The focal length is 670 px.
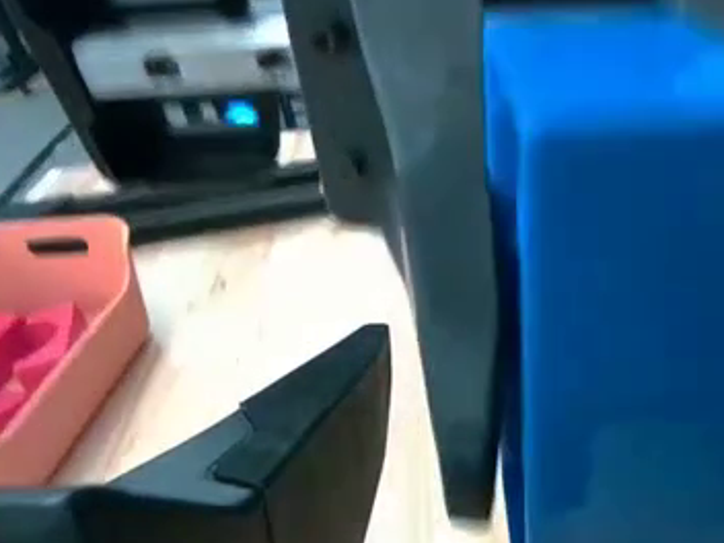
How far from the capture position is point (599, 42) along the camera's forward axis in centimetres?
5.9

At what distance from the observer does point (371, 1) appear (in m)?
0.093

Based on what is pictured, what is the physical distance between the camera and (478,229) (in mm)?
75

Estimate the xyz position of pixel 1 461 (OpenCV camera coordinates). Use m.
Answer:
(-0.175, 0.093, 0.364)

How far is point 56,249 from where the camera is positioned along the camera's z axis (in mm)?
498

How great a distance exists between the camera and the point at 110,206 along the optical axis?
2.085ft

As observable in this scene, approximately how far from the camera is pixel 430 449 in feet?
1.159

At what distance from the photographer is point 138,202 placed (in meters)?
0.628

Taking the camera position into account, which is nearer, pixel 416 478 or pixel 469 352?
pixel 469 352

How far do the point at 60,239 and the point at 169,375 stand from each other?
0.128 metres

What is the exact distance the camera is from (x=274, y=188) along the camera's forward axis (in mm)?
603

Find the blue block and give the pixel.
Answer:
(653,297)

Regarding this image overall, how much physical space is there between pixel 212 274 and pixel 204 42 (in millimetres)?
425

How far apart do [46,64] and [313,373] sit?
0.261 feet

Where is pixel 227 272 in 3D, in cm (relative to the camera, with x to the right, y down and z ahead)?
(-10.0, 0.0, 53.7)

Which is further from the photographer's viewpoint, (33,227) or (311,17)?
(33,227)
